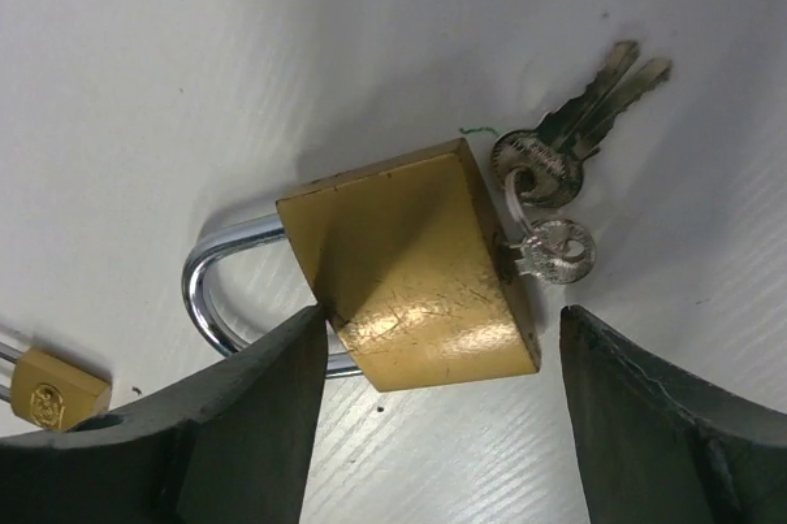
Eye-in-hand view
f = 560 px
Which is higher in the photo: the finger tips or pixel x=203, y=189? Pixel x=203, y=189.
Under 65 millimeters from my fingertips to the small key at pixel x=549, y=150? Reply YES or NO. YES.
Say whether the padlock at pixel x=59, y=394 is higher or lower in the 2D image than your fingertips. Lower.
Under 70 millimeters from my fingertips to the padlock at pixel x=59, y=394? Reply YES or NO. NO.
